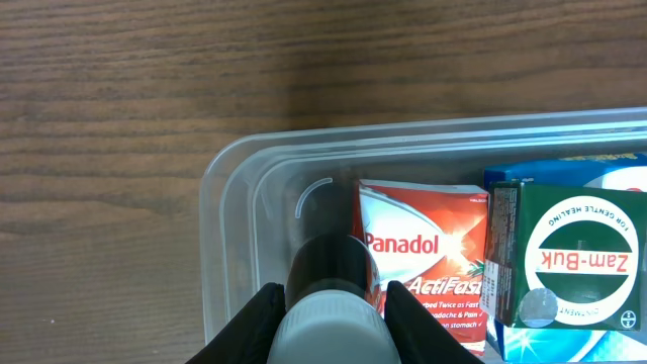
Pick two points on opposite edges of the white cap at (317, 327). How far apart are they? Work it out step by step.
Real size: about 2.5 cm
Edges: (279, 327), (386, 327)
Size in pixels = 386 - 279 = 107 px
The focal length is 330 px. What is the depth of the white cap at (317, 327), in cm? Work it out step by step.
Distance from the camera = focal length * real size / size in pixels = 330 * 2.5 / 107 = 7.7 cm
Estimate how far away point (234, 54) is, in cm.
19.5
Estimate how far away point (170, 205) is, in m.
0.197
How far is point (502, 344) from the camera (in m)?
0.170
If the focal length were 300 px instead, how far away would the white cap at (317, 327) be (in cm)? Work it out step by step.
Distance from the camera = focal length * real size / size in pixels = 300 * 2.5 / 107 = 7.0 cm
